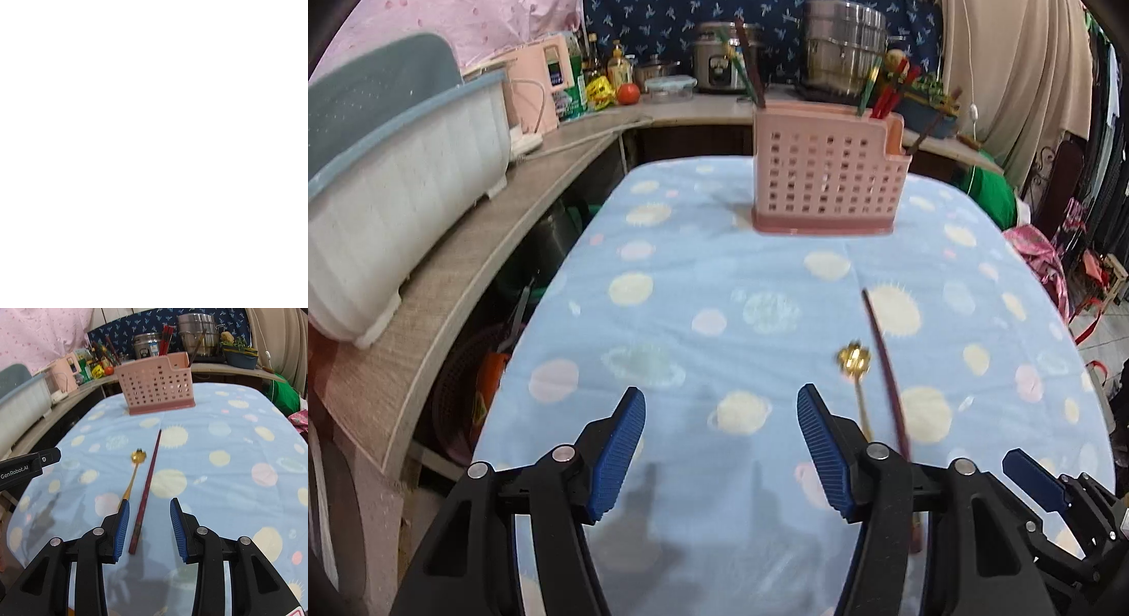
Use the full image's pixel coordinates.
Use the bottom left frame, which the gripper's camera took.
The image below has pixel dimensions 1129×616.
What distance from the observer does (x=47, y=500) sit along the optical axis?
23.2cm

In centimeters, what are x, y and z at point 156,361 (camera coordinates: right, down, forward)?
(0.9, -23.2, 28.2)

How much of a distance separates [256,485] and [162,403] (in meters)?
0.29

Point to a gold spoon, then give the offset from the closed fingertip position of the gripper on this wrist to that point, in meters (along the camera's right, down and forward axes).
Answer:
(135, 469), offset (-0.027, -0.029, 0.114)

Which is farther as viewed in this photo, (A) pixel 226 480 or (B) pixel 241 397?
(B) pixel 241 397

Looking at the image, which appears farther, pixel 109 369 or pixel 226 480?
pixel 109 369

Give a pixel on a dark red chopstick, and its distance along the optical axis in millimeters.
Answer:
[148, 483], 214 millimeters

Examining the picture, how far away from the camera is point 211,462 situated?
0.716 feet

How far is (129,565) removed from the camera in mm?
135

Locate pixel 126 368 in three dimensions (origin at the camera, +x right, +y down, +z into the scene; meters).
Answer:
(-0.066, -0.229, 0.300)

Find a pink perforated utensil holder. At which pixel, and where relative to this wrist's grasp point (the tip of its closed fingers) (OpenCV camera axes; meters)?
(158, 386), offset (0.015, -0.228, 0.202)

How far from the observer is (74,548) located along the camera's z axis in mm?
63

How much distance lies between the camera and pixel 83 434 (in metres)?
0.38

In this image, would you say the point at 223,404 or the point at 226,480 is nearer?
the point at 226,480

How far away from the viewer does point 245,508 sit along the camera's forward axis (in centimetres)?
15.3

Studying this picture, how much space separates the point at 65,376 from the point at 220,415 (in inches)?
32.83

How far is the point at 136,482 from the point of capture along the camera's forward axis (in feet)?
0.73

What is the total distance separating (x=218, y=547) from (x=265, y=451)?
0.23 meters

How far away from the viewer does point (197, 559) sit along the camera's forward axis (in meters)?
0.06

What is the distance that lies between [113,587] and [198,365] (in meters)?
0.95
